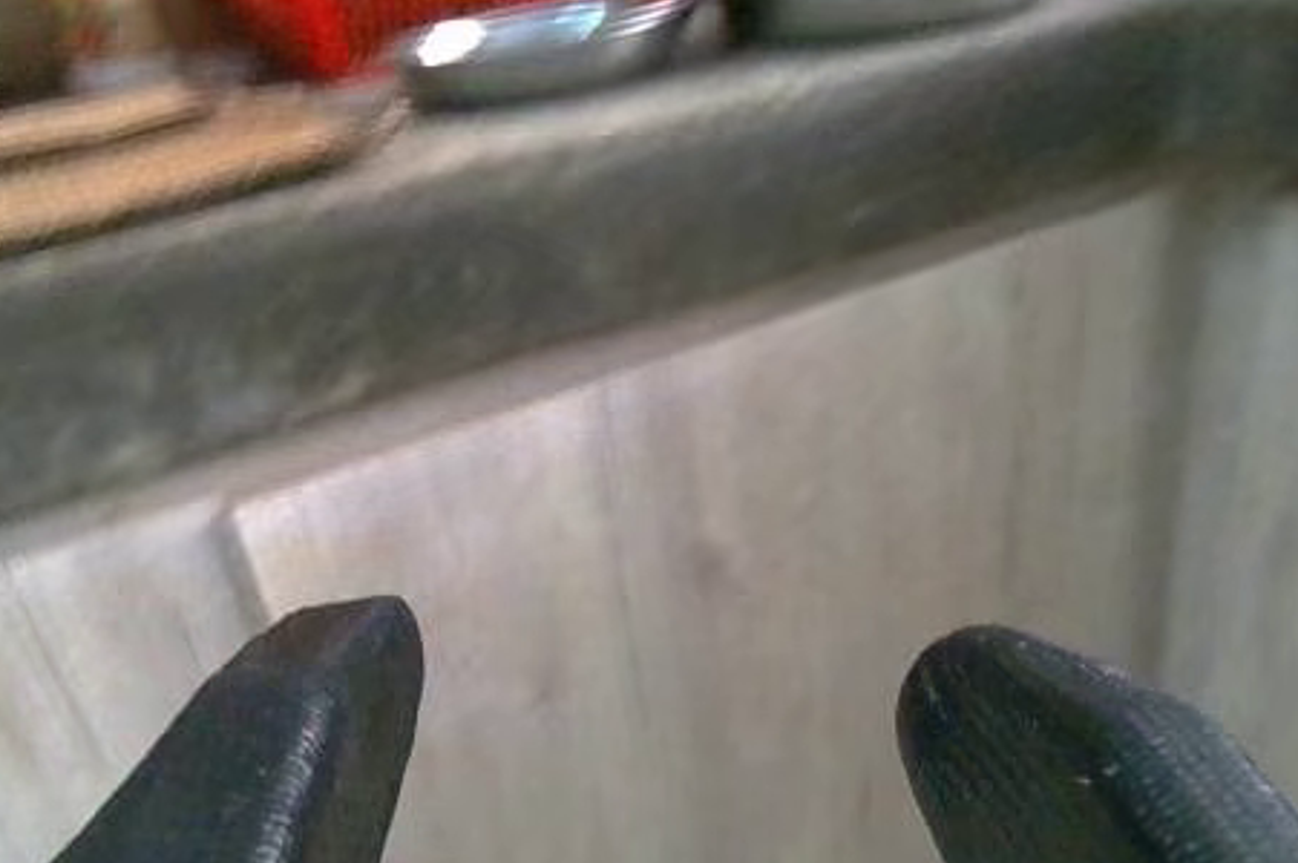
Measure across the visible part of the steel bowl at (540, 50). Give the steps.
Physical size ~ 13.1 cm
Edge pixels: (405, 75), (682, 24)
Apparent size = sqrt((682 - 405)**2 + (75 - 24)**2) = 282 px
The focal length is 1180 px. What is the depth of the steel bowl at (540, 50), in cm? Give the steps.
Depth = focal length * physical size / apparent size = 1180 * 13.1 / 282 = 54.8 cm
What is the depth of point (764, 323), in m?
0.504
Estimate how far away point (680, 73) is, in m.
0.543
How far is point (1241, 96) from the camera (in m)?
0.526
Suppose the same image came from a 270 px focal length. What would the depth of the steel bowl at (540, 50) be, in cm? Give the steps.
Depth = focal length * physical size / apparent size = 270 * 13.1 / 282 = 12.5 cm
